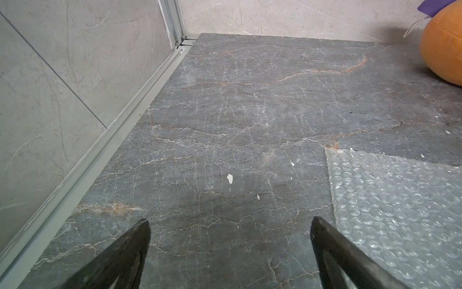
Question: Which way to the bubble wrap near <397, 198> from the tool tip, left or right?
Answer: right

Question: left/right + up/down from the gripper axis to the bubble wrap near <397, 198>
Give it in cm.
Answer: right by 15.9 centimetres, down by 2.7 centimetres

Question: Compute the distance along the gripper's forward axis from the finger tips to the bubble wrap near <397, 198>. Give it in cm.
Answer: about 5.1 centimetres

